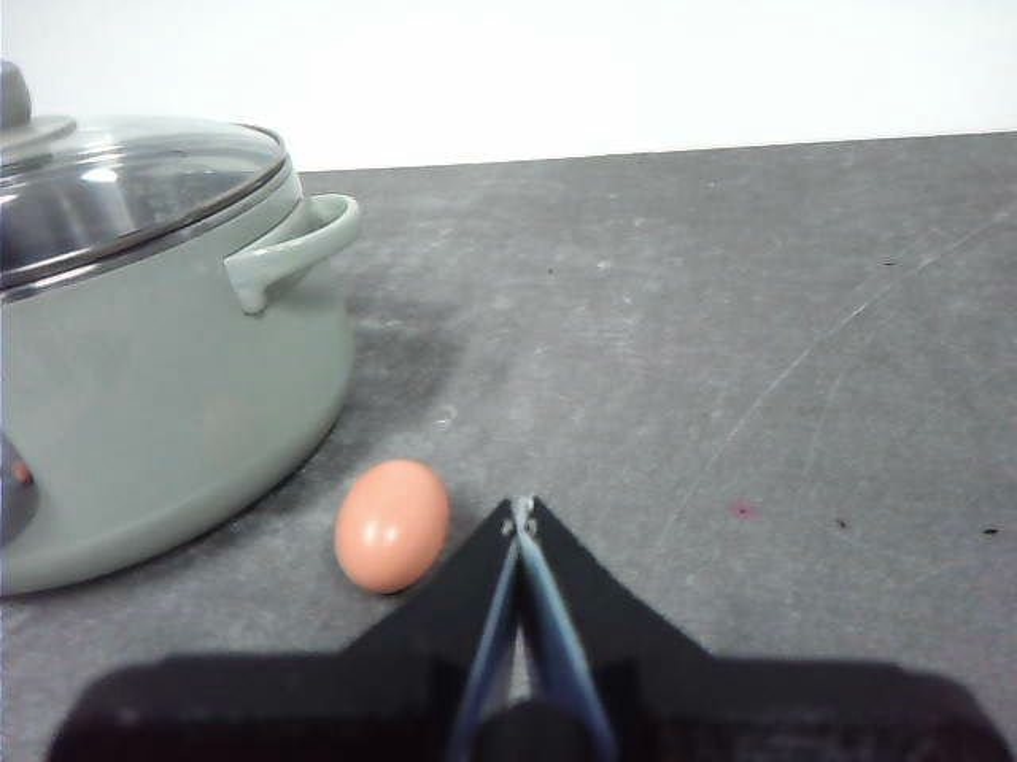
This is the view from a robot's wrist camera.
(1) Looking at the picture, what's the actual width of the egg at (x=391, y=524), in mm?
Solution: My estimate is 44 millimetres.
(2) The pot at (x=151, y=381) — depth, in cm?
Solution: 26.5 centimetres, roughly.
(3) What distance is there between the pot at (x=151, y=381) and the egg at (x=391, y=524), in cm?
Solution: About 10.2 centimetres.
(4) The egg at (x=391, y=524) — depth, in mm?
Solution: 268 millimetres, roughly.
